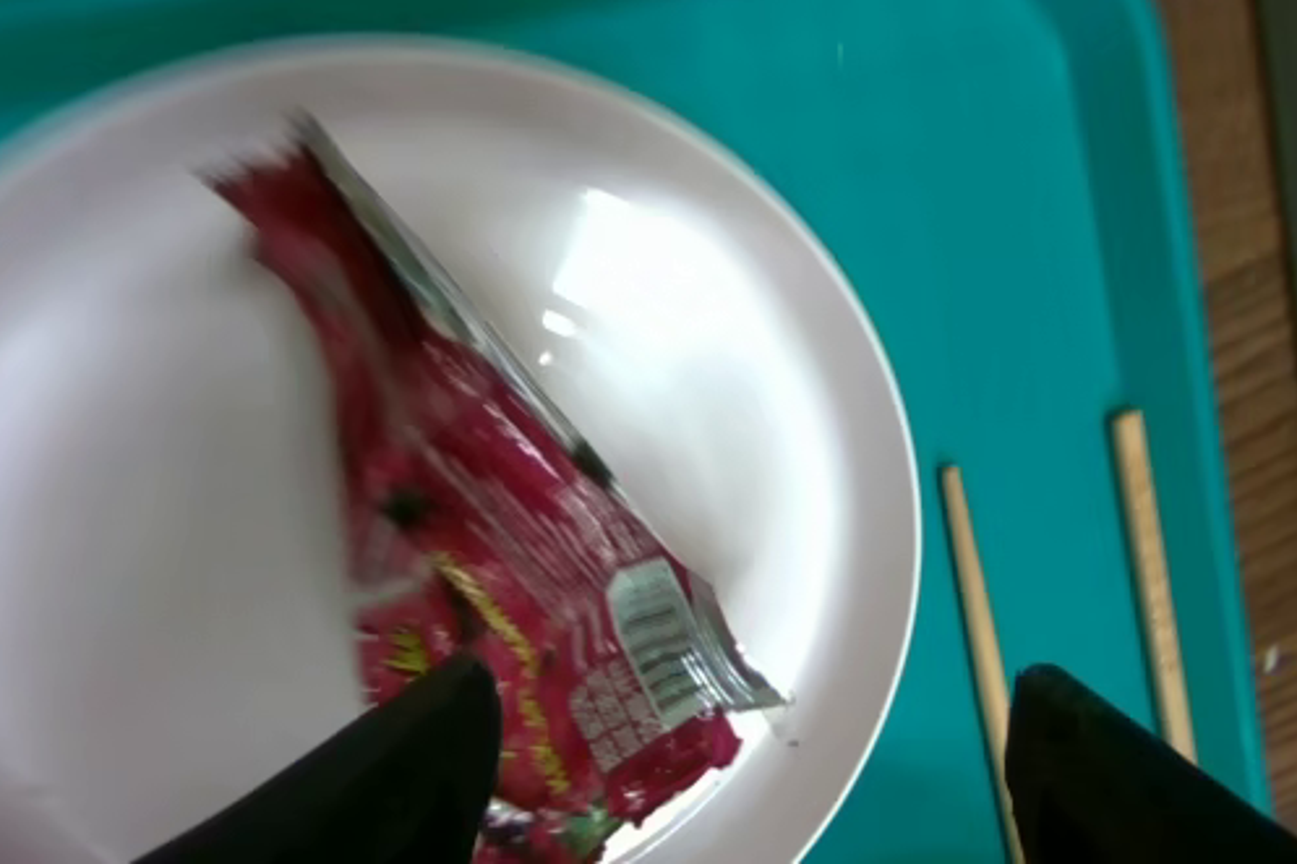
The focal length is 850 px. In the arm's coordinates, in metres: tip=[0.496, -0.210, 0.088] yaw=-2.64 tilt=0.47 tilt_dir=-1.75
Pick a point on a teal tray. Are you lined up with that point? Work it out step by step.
Teal tray: pixel (919, 63)
Going straight down, the gripper lands at: (657, 566)
Error right in the image ≈ 0.066 m
Error up in the image ≈ 0.100 m
Image right, in the arm's axes = (cos(yaw), sin(yaw)) = (cos(-2.64), sin(-2.64)) = (-0.877, -0.481)
Image up, in the arm's axes = (-sin(yaw), cos(yaw)) = (0.481, -0.877)
Move = error right · image right + error up · image up = 0.066 · (-0.877, -0.481) + 0.100 · (0.481, -0.877) = (-0.010, -0.119) m
Target = tip + move = (0.496, -0.210) + (-0.010, -0.119) = (0.486, -0.329) m
Distance to move = √((-0.010)² + (-0.119)²) = 0.119 m
Lined up (within 0.02 m)? 0.119 ≥ 0.02, so no
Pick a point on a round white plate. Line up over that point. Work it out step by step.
Round white plate: pixel (137, 646)
Going straight down, the gripper lands at: (657, 566)
Error right in the image ≈ -0.088 m
Error up in the image ≈ -0.017 m
Image right, in the arm's axes = (cos(yaw), sin(yaw)) = (cos(-2.64), sin(-2.64)) = (-0.877, -0.481)
Image up, in the arm's axes = (-sin(yaw), cos(yaw)) = (0.481, -0.877)
Move = error right · image right + error up · image up = -0.088 · (-0.877, -0.481) + (-0.017) · (0.481, -0.877) = (0.069, 0.057) m
Target = tip + move = (0.496, -0.210) + (0.069, 0.057) = (0.565, -0.153) m
Distance to move = √(0.069² + 0.057²) = 0.089 m
Lined up before the move (within 0.02 m)? 0.089 ≥ 0.02, so no
